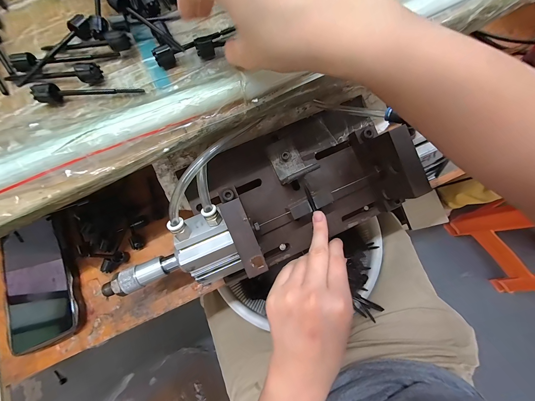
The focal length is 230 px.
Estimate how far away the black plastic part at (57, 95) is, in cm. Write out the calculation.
Edges: (30, 92), (145, 92)
Physical size ≈ 9.9 cm
Size in pixels = 145 - 30 = 115 px
Distance = focal length * physical size / size in pixels = 230 * 9.9 / 115 = 19.8 cm
